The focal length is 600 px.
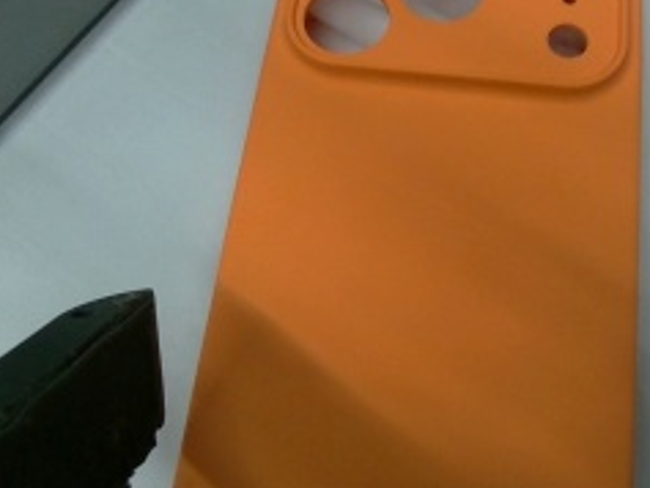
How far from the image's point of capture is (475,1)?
4.82 inches

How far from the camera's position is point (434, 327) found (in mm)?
102

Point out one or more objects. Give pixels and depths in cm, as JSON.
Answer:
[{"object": "orange phone case", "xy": [426, 294], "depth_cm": 10.4}]

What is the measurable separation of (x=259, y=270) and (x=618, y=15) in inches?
3.34

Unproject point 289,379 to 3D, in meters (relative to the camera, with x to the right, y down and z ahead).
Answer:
(-0.006, 0.023, 0.103)

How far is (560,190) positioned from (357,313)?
0.142 feet

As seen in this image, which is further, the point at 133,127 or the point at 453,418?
the point at 133,127

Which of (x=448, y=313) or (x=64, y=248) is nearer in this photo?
(x=448, y=313)

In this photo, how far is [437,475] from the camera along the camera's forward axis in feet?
0.313

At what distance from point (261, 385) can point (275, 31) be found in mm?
69

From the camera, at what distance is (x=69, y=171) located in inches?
5.18

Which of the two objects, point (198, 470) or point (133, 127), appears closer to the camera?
point (198, 470)

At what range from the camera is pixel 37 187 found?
0.131 metres

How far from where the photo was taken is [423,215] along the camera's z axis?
0.354ft

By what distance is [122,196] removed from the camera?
12.8 cm

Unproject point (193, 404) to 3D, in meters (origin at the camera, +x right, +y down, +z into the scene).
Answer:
(-0.022, 0.028, 0.104)

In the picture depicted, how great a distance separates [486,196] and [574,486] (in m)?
0.052

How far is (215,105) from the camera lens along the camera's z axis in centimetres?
13.2
